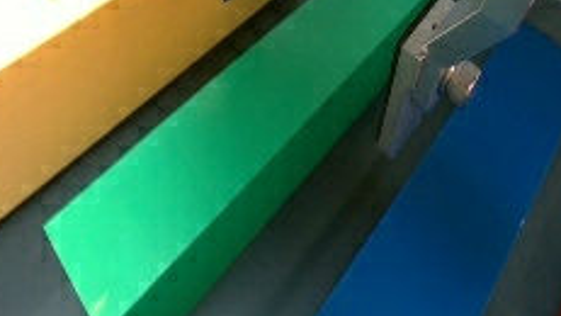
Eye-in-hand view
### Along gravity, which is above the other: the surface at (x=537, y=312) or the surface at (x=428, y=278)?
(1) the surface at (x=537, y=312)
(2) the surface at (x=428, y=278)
(2)

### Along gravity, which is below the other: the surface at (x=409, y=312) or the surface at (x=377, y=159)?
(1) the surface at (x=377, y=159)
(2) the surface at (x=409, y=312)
(1)

